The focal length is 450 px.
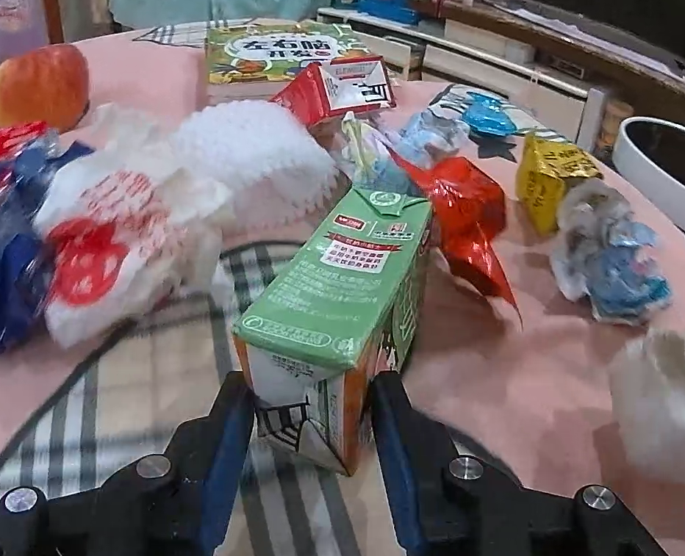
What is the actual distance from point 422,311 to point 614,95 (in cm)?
133.8

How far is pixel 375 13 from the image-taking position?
1552 millimetres

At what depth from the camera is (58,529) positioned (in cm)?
5.8

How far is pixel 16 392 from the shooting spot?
13.6 cm

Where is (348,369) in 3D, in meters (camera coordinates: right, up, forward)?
(0.001, -0.020, 0.100)

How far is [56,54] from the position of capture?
0.263m

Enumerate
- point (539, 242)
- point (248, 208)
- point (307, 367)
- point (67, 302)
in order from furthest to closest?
point (539, 242) → point (248, 208) → point (67, 302) → point (307, 367)

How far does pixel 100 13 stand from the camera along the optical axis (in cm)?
182.7

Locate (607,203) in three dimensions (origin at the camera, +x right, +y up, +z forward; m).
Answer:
(0.132, 0.036, 0.195)

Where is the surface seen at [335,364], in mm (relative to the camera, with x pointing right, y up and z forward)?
(-1, -19, 100)

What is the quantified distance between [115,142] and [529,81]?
1.350 metres

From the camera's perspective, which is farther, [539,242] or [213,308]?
[539,242]

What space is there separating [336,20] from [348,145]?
5.505 ft

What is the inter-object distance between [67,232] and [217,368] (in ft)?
0.241

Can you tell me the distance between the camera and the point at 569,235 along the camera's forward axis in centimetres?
19.7

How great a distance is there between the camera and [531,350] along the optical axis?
17.4 cm

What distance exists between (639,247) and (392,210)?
12.7 centimetres

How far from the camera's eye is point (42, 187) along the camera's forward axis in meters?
0.143

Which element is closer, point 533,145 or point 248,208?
point 248,208

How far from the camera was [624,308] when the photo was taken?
0.563 feet

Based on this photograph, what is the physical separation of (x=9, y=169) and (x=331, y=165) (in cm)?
14.9

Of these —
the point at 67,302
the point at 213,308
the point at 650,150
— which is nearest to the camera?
the point at 67,302

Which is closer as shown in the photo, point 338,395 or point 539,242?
point 338,395
